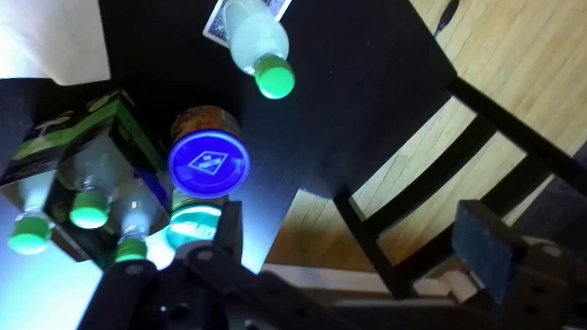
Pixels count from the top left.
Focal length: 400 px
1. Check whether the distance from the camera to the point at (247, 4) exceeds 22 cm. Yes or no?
Yes.
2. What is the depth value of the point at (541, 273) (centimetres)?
~10.2 cm.
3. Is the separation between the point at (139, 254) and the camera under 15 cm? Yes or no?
No.
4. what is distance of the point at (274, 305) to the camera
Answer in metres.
~0.087 m.
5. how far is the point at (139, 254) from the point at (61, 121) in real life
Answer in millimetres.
~173 mm.
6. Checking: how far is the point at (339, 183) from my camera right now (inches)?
~36.5 in.
